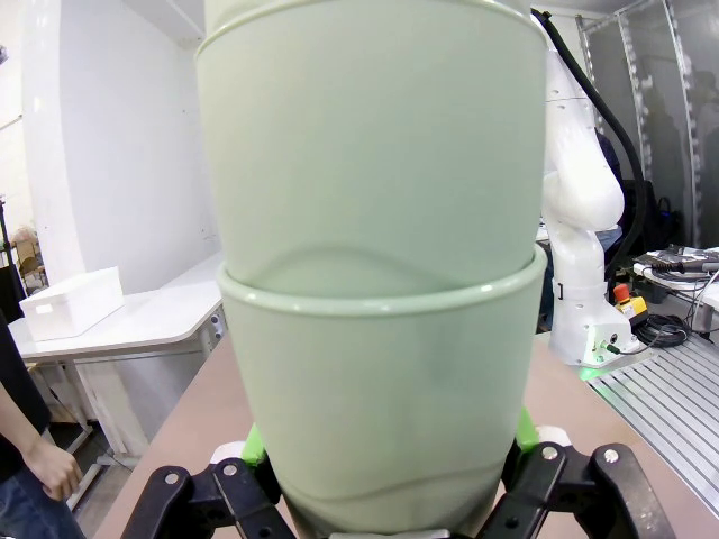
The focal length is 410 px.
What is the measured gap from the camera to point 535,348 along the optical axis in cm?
60.4

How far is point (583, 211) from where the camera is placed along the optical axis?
659mm

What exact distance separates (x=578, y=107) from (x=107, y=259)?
202.9 centimetres

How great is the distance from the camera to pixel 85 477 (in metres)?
1.55

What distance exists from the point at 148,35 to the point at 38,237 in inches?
73.05

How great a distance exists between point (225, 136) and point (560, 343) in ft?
2.80

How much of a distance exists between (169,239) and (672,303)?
8.968 ft

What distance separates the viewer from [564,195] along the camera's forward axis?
69.6cm

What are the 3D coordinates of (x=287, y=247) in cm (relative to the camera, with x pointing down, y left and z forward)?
(-0.5, 1.3, 7.1)

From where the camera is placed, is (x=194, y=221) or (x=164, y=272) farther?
(x=194, y=221)

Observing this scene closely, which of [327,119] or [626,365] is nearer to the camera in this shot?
[327,119]

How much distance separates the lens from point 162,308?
1.23m

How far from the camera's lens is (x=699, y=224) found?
90.41 inches

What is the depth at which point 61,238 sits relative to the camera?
151.8 cm

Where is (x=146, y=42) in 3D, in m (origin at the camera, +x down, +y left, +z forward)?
(-1.723, 1.572, 2.345)

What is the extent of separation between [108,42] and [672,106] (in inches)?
154.21

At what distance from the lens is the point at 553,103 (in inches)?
25.56

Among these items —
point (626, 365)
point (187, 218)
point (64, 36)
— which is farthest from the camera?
point (187, 218)

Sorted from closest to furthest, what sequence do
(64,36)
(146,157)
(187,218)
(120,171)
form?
1. (64,36)
2. (120,171)
3. (146,157)
4. (187,218)

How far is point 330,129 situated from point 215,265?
259.4cm

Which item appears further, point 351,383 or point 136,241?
point 136,241

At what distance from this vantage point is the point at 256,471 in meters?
0.10

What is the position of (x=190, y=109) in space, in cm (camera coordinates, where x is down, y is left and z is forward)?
(-149.6, 152.3, 321.1)
